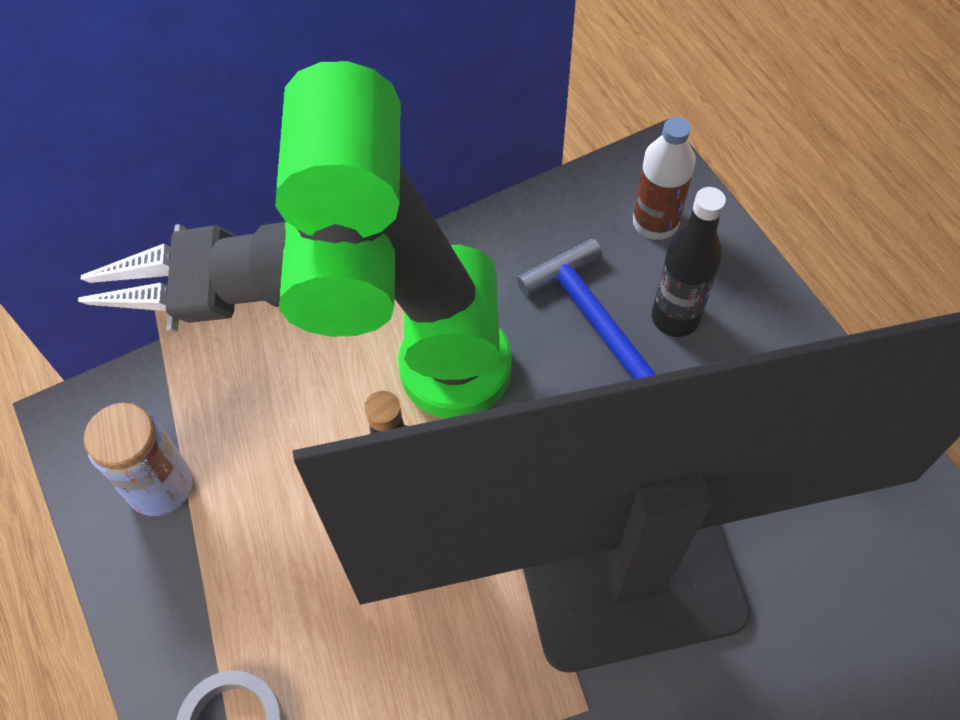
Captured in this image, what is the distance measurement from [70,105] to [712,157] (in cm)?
149.4

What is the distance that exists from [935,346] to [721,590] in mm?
435

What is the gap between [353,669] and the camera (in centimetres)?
102.9

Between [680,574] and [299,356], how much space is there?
1.674 feet

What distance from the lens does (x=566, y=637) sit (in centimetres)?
103.1

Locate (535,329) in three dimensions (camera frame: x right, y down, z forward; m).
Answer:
(0.068, -0.037, 1.222)

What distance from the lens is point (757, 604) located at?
105.5 centimetres

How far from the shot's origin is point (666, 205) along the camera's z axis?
1220 mm

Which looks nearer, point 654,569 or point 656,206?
point 654,569

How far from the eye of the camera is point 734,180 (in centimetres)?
226.0

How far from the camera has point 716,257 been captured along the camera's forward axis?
1.088m

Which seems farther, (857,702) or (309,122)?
(857,702)

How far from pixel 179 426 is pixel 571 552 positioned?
1.646ft

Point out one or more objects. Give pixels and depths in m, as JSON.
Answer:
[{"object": "bottle", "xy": [664, 181], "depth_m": 1.182}]

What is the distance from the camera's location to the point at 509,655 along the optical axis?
1033 mm

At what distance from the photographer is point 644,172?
1.200 meters

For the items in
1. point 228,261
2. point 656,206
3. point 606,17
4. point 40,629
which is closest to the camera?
point 228,261

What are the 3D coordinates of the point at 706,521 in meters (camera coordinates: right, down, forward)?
(0.215, 0.153, 0.948)
